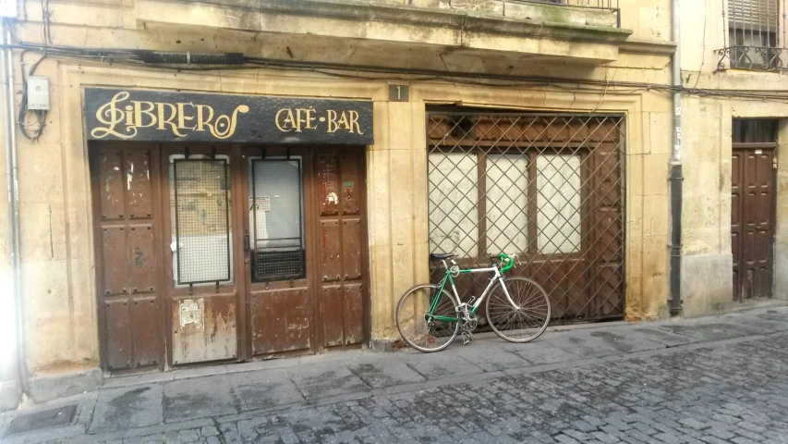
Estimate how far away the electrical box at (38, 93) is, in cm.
502.7
